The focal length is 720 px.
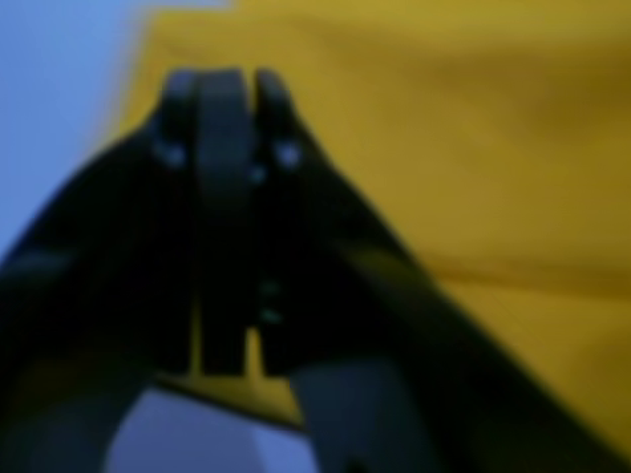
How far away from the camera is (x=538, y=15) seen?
0.602 feet

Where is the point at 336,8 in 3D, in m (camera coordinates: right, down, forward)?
(0.006, -0.067, 0.209)

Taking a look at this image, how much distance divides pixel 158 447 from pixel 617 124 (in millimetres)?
131

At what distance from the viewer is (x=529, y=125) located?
17.5 centimetres

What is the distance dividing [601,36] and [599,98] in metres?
0.017

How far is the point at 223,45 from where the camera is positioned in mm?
217

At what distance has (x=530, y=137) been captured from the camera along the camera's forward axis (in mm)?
174

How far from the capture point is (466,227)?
0.173m

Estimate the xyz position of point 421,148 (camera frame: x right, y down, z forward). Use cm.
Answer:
(2.6, -2.2, 18.4)

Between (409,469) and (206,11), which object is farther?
(206,11)

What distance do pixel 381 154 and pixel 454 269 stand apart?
1.40 inches

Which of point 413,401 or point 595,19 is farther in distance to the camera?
point 595,19

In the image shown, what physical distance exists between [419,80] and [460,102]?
0.013 meters

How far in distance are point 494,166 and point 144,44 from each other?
121 millimetres

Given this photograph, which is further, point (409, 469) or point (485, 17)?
point (485, 17)

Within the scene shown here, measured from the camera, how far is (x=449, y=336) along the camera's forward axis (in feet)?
0.238

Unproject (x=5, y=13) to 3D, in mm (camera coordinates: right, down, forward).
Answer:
(-122, -87, 264)

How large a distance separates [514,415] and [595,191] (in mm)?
111

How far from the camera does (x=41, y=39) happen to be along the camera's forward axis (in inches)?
9.89

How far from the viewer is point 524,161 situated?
17.3 cm

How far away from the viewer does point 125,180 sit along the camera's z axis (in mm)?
91
